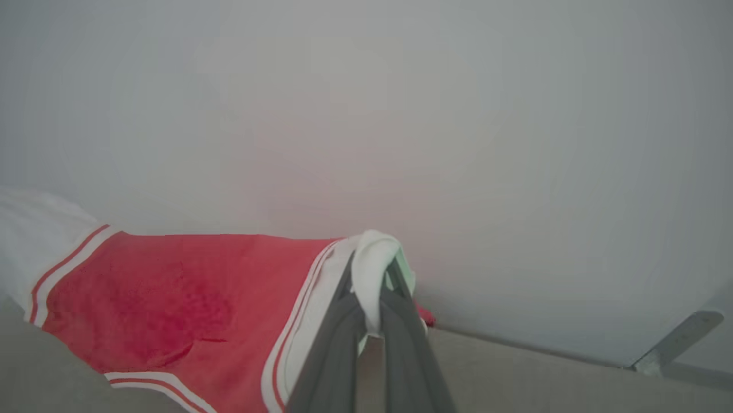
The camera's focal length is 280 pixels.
camera-to-surface at column 617, row 380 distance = 9.7 inches.
camera-to-surface at column 670, row 392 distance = 9.1 inches.
camera-to-surface at column 582, row 380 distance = 9.8 inches.
camera-to-surface at column 556, row 366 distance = 10.2 inches.
the surface at column 556, row 366 to the surface at column 670, row 392 straight line = 3.7 inches.
